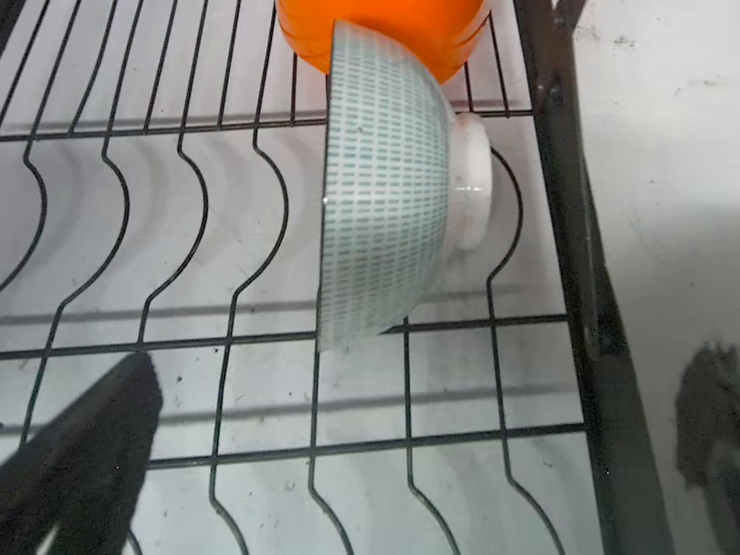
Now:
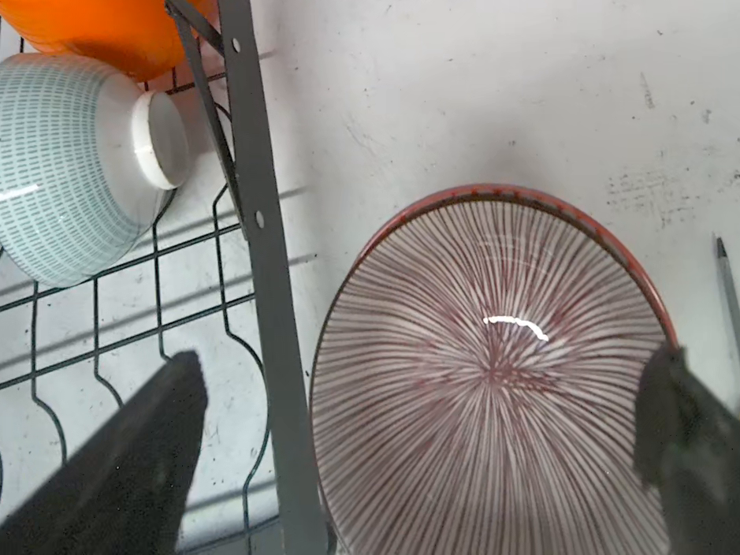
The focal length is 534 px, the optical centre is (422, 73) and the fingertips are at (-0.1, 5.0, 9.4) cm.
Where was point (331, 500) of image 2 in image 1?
out of view
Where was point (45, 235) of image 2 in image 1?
[374, 270]
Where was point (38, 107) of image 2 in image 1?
[402, 100]
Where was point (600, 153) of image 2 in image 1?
out of view
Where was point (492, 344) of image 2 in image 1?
out of view
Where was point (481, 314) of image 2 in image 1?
out of view
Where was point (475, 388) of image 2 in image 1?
out of view
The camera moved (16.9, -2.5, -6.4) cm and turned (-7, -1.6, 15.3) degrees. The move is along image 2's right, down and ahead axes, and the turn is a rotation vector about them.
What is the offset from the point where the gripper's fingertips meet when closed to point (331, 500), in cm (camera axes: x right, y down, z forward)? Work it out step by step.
Same point in image 1: out of view, so can't triangulate
Estimated depth ≈ 16.7 cm
Right of the camera ≈ -2.9 cm
Down from the camera ≈ 12.6 cm
From the fingertips = (right, down, depth) − fingertips = (-2.9, 12.6, 16.7) − (-0.1, 5.0, 9.4) = (-2.8, 7.6, 7.3) cm
Between the fingers? no
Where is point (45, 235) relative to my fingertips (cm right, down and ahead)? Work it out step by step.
Same point in image 1: (374, 270)
Lens distortion: small
With the camera's turn undone = (374, 270) rotated by (7, 1.6, -15.3) degrees = (433, 203)
Parallax in x = 433 − 45 = 388 px
Pixels from centre = 433 − 422 = 11 px
Depth = (focal length × move right − pixels from centre × move ahead) / parallax = (534 × 16.9 − 11 × (-6.4)) / 388 = (9024.6 − (-70.4)) / 388 = 9095 / 388 = 23.4 cm
Right of the camera ≈ -16.6 cm
Down from the camera ≈ 6.7 cm
From the fingertips = (right, down, depth) − fingertips = (-16.6, 6.7, 23.4) − (-0.1, 5.0, 9.4) = (-16.5, 1.7, 14.0) cm
Between the fingers? no
